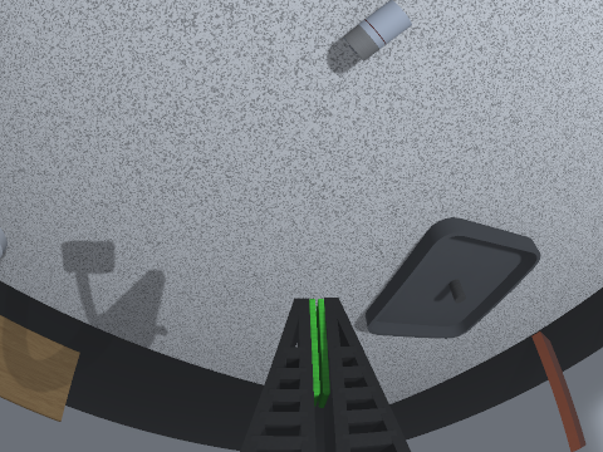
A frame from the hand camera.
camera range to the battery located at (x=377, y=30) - 23 centimeters
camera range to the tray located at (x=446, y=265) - 46 centimeters
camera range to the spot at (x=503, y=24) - 24 centimeters
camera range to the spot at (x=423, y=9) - 24 centimeters
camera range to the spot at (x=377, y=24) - 23 centimeters
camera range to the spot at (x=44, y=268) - 43 centimeters
